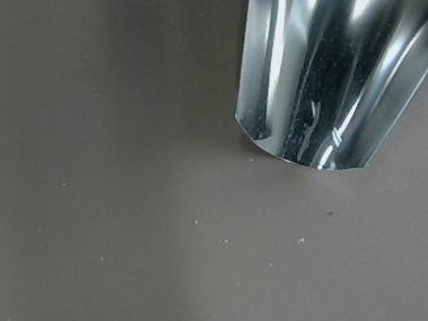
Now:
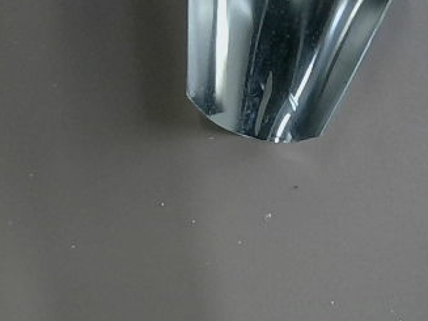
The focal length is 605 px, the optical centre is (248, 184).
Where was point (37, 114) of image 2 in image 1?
[76, 123]
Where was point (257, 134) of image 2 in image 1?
[299, 160]
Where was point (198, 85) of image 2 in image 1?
[246, 108]
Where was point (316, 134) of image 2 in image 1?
[359, 164]
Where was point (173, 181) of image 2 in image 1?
[209, 200]
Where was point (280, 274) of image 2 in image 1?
[309, 299]
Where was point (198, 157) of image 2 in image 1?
[236, 178]
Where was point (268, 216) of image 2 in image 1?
[302, 241]
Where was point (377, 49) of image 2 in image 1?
[421, 84]
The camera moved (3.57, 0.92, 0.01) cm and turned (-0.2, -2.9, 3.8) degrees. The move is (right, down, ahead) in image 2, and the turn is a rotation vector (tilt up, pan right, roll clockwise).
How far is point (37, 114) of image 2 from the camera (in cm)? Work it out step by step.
Same point in image 1: (76, 123)
Lens distortion: small
With the camera's turn undone = (76, 123) rotated by (0.2, 2.9, -3.8) degrees = (105, 132)
Disparity in x = 105 - 37 = 68 px
Pixels from centre = 105 - 248 = -143 px
Depth = (focal length * move right - pixels from centre * move ahead) / disparity = (605 * 3.57 - (-143) * 0.01) / 68 = (2159.85 - (-1.43)) / 68 = 2161.28 / 68 = 31.8 cm
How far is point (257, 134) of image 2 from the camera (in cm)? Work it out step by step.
Same point in image 1: (299, 160)
Lens distortion: small
With the camera's turn undone = (299, 160) rotated by (0.2, 2.9, -3.8) degrees = (328, 153)
Disparity in x = 328 - 257 = 71 px
Pixels from centre = 328 - 248 = 80 px
Depth = (focal length * move right - pixels from centre * move ahead) / disparity = (605 * 3.57 - 80 * 0.01) / 71 = (2159.85 - 0.8) / 71 = 2159.05 / 71 = 30.4 cm
